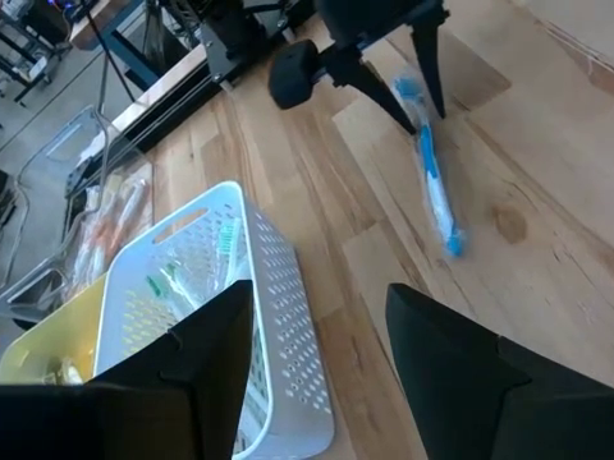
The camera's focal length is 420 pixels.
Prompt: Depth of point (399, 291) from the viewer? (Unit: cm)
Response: about 10 cm

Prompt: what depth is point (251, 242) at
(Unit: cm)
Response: about 27 cm

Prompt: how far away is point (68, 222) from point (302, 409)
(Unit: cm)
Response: about 54 cm

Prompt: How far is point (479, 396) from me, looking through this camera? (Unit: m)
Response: about 0.06 m

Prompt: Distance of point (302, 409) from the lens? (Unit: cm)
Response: about 24 cm

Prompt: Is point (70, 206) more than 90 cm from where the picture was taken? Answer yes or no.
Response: no

